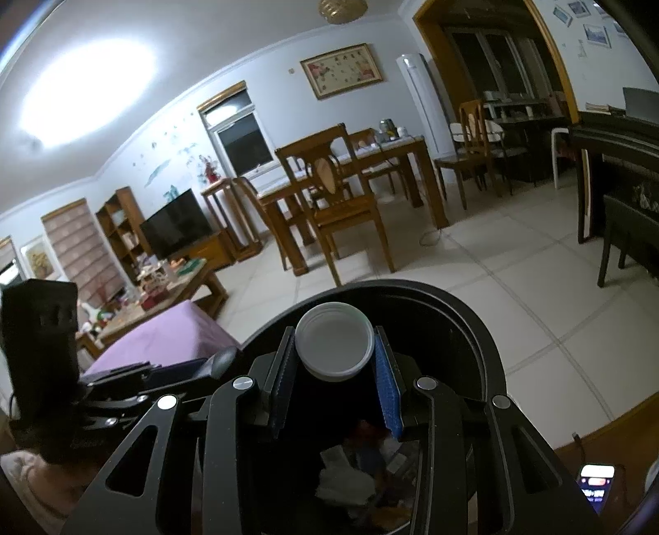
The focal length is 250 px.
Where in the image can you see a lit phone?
(597, 485)

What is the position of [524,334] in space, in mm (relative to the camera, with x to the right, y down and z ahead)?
(888, 264, 895)

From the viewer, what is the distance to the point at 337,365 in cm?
11.0

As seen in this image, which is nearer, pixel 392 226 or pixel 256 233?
pixel 392 226

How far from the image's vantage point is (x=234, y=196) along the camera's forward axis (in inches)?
130.80

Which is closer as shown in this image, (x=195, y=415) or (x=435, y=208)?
(x=195, y=415)

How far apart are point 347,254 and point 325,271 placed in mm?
270

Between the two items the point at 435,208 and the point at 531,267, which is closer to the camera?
the point at 531,267

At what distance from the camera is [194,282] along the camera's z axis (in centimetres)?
208.7

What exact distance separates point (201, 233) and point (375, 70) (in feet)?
11.674

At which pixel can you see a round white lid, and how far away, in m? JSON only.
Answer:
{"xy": [335, 343], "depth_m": 0.115}

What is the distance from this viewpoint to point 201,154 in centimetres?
327.3

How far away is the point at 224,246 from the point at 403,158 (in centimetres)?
263.8

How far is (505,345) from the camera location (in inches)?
35.83

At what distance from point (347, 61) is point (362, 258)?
3.024 m

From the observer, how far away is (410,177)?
2.589m

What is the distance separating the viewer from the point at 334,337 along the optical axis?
0.383ft

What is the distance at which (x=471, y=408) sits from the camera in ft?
0.229

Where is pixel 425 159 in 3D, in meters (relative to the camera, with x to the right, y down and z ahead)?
(0.771, -0.951, 1.810)
